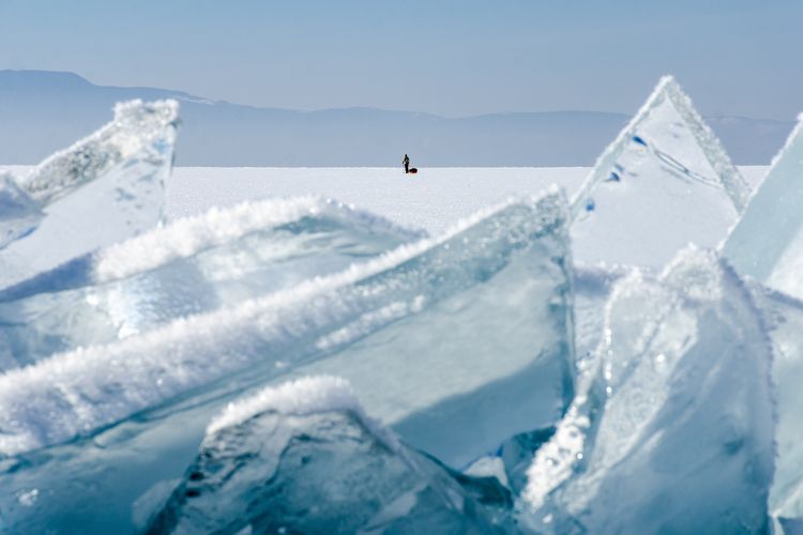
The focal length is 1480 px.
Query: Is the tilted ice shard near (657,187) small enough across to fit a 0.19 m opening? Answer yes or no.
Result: No.
